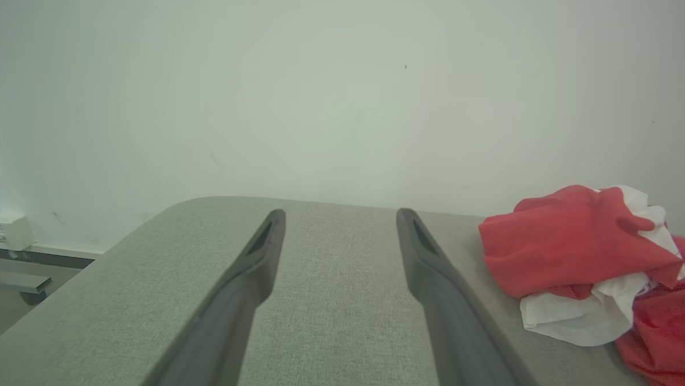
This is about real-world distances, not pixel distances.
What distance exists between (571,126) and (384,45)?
435 millimetres

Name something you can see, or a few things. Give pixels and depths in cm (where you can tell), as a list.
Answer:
- white box (7, 231)
- garment (590, 262): 22.4 cm

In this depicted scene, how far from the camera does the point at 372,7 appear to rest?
515 millimetres

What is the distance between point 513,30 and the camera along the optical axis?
1.735 ft

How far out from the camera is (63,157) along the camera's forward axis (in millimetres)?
623

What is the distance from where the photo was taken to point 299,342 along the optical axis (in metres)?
0.239

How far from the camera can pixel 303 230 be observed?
0.395 meters

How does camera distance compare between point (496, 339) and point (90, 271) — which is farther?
point (90, 271)

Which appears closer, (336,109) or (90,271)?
(90,271)

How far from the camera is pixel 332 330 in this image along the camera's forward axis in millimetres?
250

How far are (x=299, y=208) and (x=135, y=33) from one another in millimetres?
482

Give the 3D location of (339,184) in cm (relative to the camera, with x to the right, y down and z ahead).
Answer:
(-0.8, -2.0, 64.2)

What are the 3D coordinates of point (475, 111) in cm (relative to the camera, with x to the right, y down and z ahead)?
(27.5, -16.9, 58.3)

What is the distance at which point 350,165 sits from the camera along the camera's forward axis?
62.5 cm

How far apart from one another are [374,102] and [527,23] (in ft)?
1.051

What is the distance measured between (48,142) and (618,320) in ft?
3.299

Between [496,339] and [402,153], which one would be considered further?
[402,153]

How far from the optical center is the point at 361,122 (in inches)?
23.25
